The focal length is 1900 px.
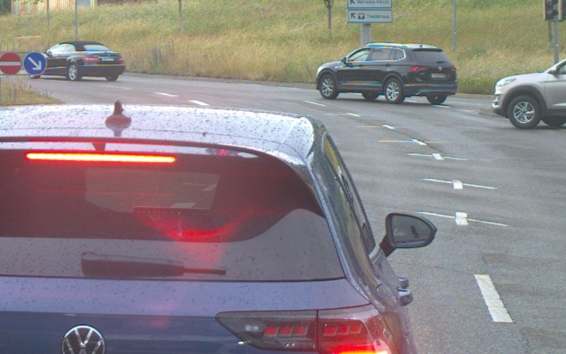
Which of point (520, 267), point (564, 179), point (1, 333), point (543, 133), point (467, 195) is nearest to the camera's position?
point (1, 333)

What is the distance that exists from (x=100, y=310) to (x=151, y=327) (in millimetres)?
134

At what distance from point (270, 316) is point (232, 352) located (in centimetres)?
13

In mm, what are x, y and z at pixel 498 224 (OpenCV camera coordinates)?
(2261, 492, 19993)

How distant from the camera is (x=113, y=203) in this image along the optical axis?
16.0 feet

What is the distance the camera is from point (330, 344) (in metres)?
4.76

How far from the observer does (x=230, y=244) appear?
486 centimetres

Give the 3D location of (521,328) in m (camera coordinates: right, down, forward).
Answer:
(1.56, 0.98, 12.49)

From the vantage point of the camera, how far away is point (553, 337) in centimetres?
1210

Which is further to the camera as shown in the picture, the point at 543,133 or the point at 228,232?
the point at 543,133

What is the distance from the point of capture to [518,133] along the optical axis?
1449 inches

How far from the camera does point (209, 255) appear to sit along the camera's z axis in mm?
5114

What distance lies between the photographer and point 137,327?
4.68 meters

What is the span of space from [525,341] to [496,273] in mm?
4087

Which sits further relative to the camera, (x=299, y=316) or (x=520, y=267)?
(x=520, y=267)

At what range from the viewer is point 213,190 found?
4961 mm

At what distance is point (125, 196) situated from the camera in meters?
4.96

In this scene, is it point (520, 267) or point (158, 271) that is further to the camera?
point (520, 267)

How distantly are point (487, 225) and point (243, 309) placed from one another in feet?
50.6

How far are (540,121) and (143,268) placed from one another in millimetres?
34918

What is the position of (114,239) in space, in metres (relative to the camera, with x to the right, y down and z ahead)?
(-0.44, 0.16, 4.91)

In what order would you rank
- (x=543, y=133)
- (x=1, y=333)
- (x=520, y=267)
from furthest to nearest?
(x=543, y=133)
(x=520, y=267)
(x=1, y=333)

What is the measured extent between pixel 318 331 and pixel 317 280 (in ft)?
0.43
